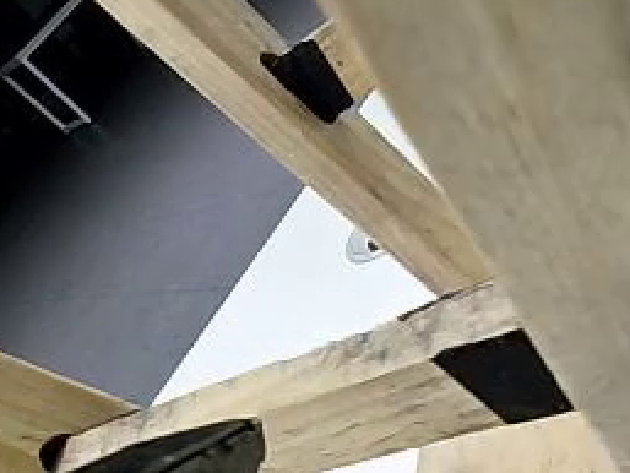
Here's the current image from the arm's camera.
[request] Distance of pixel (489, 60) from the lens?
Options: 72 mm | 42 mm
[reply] 72 mm
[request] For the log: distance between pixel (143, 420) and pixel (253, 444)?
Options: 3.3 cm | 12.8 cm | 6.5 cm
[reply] 6.5 cm
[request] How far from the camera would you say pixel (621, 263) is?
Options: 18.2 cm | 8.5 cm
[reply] 8.5 cm
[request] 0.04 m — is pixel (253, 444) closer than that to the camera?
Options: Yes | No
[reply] No
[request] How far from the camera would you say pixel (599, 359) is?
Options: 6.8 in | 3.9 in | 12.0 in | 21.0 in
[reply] 3.9 in
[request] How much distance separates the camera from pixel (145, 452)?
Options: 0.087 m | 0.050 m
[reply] 0.087 m
